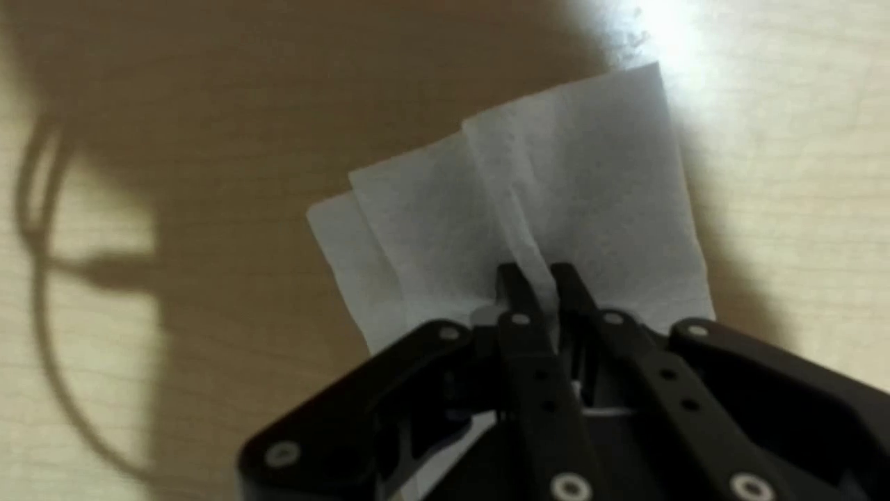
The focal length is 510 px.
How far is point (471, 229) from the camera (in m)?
0.17
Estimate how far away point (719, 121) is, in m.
0.17
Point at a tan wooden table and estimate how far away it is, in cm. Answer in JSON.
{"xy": [799, 175], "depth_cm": 16.9}
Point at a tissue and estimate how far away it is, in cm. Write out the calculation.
Pixel: (612, 209)
Edges: (333, 273), (686, 191)
Size in pixels = √((686 − 333)² + (273 − 191)²) = 362 px
Real size ≈ 12.0 cm
Depth = focal length × real size / size in pixels = 510 × 12.0 / 362 = 16.9 cm
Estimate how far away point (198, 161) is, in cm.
17.5
